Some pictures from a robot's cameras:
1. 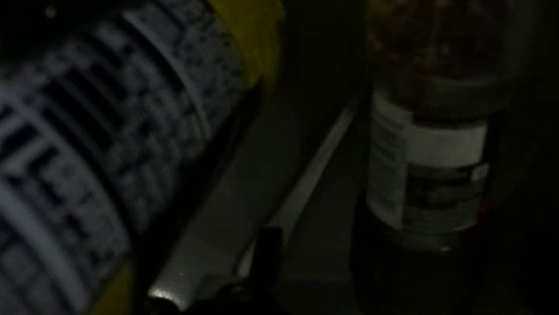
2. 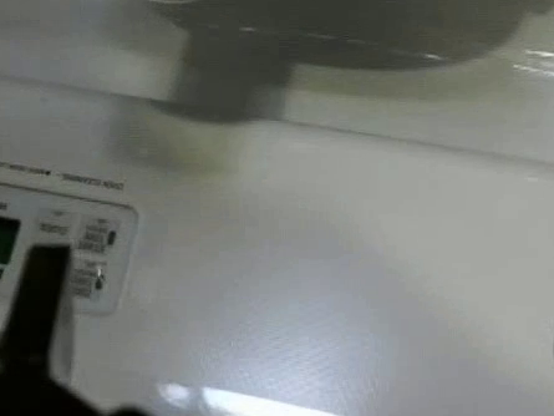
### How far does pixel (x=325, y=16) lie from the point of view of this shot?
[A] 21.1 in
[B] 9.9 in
A

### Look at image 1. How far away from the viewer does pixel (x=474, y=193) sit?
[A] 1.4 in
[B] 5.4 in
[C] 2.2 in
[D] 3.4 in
B

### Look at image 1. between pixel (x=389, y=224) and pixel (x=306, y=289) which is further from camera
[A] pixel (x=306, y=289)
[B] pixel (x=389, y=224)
A

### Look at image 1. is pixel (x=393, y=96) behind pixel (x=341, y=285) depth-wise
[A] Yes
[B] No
B

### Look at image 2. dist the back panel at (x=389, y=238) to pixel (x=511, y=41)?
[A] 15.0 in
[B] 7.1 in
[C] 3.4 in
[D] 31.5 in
B

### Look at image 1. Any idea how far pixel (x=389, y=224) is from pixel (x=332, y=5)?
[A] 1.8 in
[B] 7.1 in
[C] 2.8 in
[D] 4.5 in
C

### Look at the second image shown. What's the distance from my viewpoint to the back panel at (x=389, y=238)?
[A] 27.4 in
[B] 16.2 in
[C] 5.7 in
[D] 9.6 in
B

